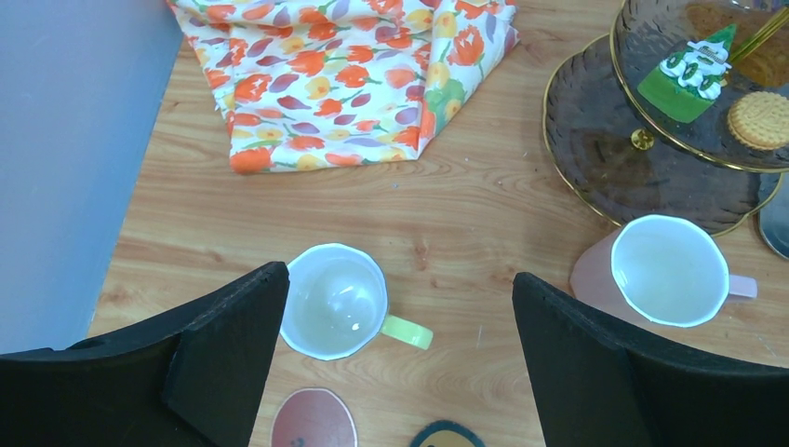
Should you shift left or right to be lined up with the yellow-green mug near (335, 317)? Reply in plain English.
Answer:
To center on the yellow-green mug near (335, 317), the arm must translate left.
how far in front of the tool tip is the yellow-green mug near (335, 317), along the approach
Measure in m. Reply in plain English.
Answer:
The forward offset of the yellow-green mug near (335, 317) from the gripper's fingertips along the gripper's pointing direction is 0.099 m.
